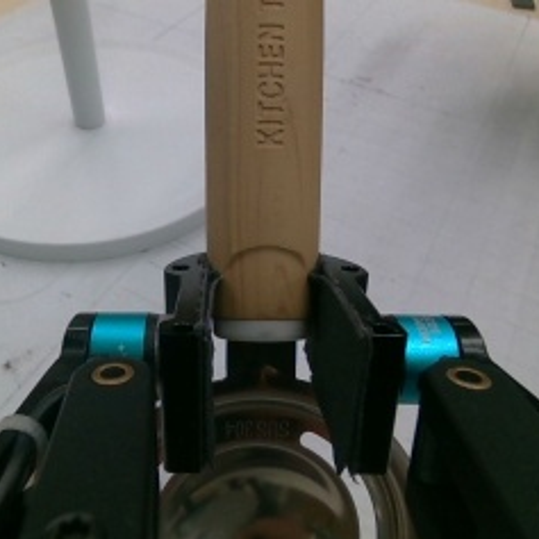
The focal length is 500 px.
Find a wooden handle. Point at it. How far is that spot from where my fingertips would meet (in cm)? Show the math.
Where the fingertips would meet: pixel (255, 305), depth ≈ 11.4 cm
Wooden handle: pixel (264, 32), depth ≈ 8.3 cm
Ahead = object depth - fingertip depth = 8.3 - 11.4 = -3.1 cm
Right of the fingertips ≈ -0.1 cm
Down from the fingertips ≈ -4.8 cm
Total distance = sqrt(ahead^2 + right^2 + down^2) = sqrt((-3.1)^2 + (-0.1)^2 + (-4.8)^2) = 5.7 cm
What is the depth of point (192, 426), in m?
0.074
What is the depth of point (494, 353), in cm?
22.0
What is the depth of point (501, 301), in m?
0.238
